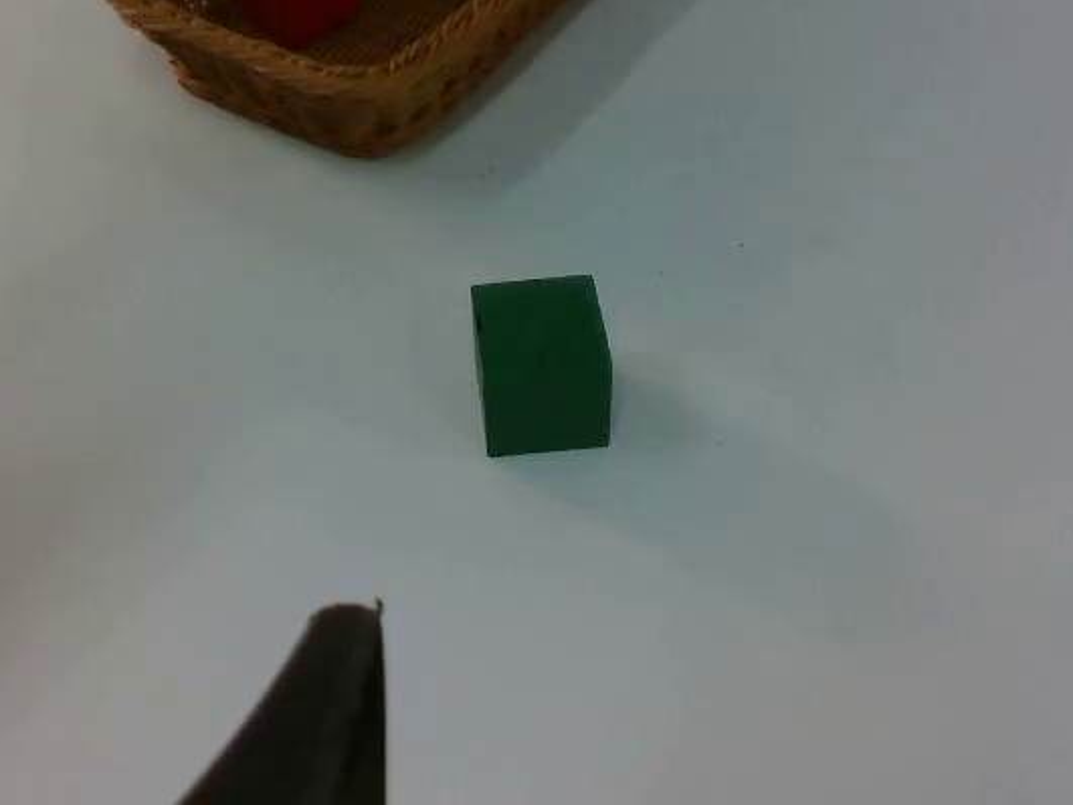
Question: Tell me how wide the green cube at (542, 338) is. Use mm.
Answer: about 49 millimeters

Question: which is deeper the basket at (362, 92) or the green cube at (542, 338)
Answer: the basket

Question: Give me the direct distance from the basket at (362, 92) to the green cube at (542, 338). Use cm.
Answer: about 15.8 centimeters

